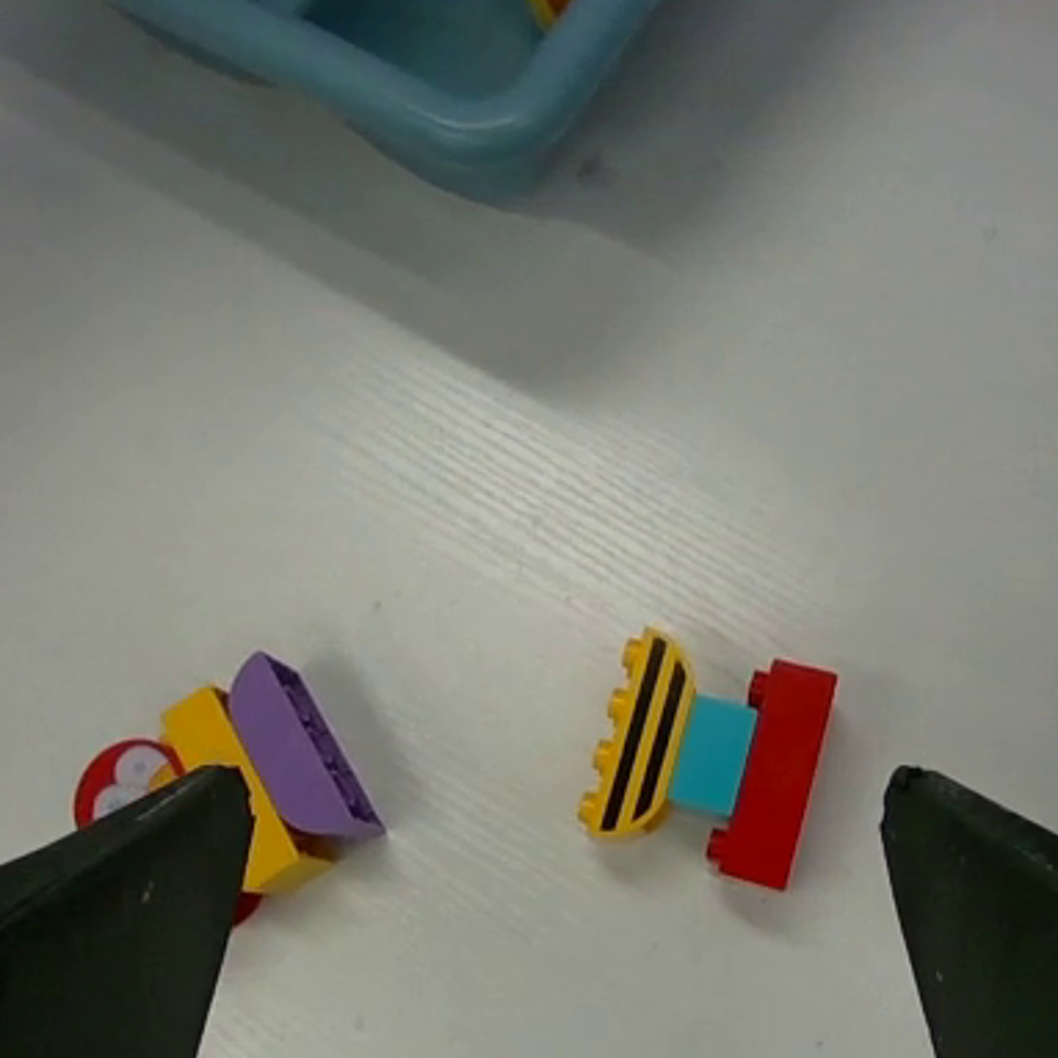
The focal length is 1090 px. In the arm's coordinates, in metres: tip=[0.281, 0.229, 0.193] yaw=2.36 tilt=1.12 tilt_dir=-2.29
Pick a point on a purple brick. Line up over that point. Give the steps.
Purple brick: pixel (321, 796)
Where the gripper would land: (655, 870)
Error right in the image ≈ -0.095 m
Error up in the image ≈ 0.021 m
Image right, in the arm's axes = (cos(yaw), sin(yaw)) = (cos(2.36), sin(2.36)) = (-0.710, 0.704)
Image up, in the arm's axes = (-sin(yaw), cos(yaw)) = (-0.704, -0.710)
Move = error right × image right + error up × image up = -0.095 × (-0.710, 0.704) + 0.021 × (-0.704, -0.710) = (0.053, -0.082) m
Target = tip + move = (0.281, 0.229) + (0.053, -0.082) = (0.334, 0.147) m
Distance to move = √(0.053² + (-0.082)²) = 0.098 m
Lined up before the move (within 0.02 m)? 0.098 ≥ 0.02, so no
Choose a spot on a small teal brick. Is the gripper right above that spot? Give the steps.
Small teal brick: pixel (719, 727)
Where the gripper would land: (655, 870)
Error right in the image ≈ 0.021 m
Error up in the image ≈ 0.038 m
Image right, in the arm's axes = (cos(yaw), sin(yaw)) = (cos(2.36), sin(2.36)) = (-0.710, 0.704)
Image up, in the arm's axes = (-sin(yaw), cos(yaw)) = (-0.704, -0.710)
Move = error right × image right + error up × image up = 0.021 × (-0.710, 0.704) + 0.038 × (-0.704, -0.710) = (-0.042, -0.012) m
Target = tip + move = (0.281, 0.229) + (-0.042, -0.012) = (0.239, 0.217) m
Distance to move = √((-0.042)² + (-0.012)²) = 0.044 m
Lined up (within 0.02 m)? 0.044 ≥ 0.02, so no
